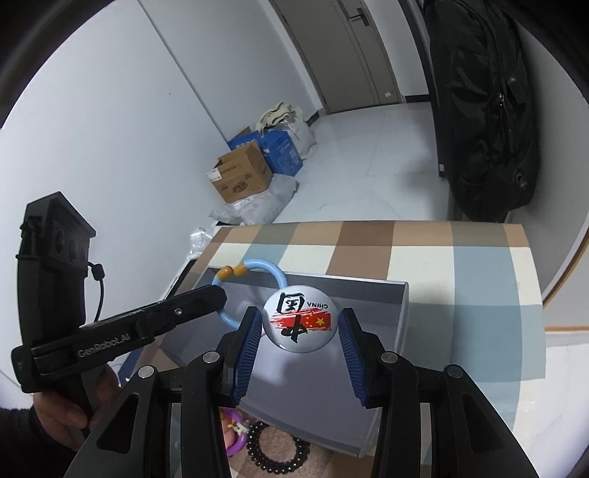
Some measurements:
Of the two, the round white badge @ [300, 320] and the checked tablecloth @ [460, 265], which is closest to the camera? Use a full sentence.

In this photo, of the round white badge @ [300, 320] and the checked tablecloth @ [460, 265], the one closer to the camera is the round white badge.

Of the two, the surface at [221, 355] and the surface at [351, 207], which is closest to the camera? Use a full sentence.

In this photo, of the surface at [221, 355] and the surface at [351, 207], the one closer to the camera is the surface at [221, 355].

Of the two, the surface at [209, 93] and the surface at [324, 256], which is closest to the camera? Use a full sentence.

In this photo, of the surface at [209, 93] and the surface at [324, 256], the one closer to the camera is the surface at [324, 256].

Of the two, the surface at [349, 186] and the surface at [413, 368], which is closest to the camera? Use a full sentence.

In this photo, of the surface at [349, 186] and the surface at [413, 368], the one closer to the camera is the surface at [413, 368].

